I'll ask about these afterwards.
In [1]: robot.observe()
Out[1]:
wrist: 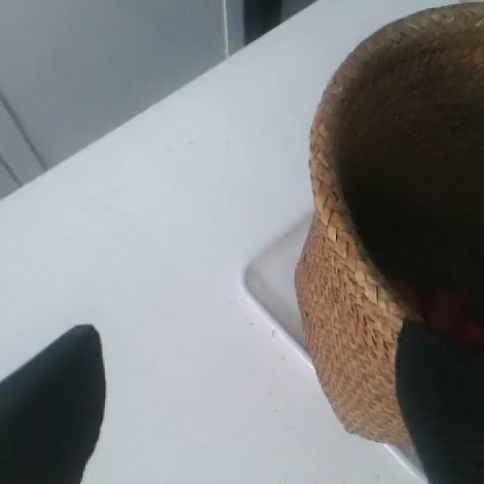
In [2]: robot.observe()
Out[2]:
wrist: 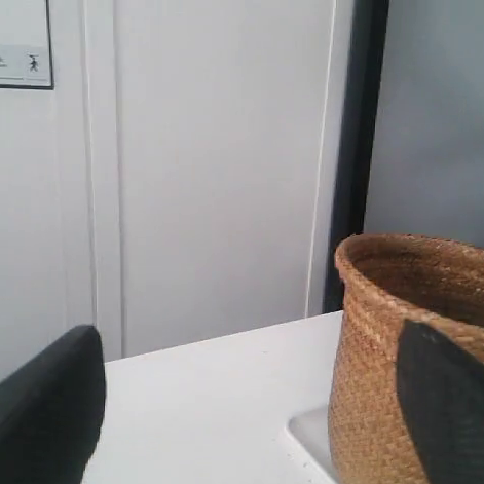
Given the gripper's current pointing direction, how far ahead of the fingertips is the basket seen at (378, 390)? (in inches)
10.3 inches
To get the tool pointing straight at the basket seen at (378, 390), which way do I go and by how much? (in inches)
Right by 4.6 inches and down by 8.6 inches
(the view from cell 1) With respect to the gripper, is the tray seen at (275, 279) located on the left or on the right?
Right
